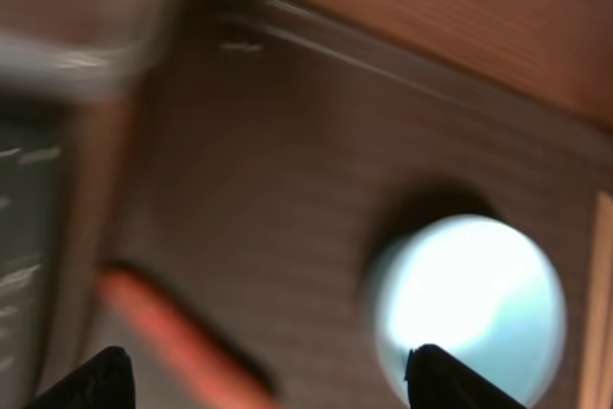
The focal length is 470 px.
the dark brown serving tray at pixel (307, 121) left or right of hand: right
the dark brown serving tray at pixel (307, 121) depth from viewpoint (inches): 11.3
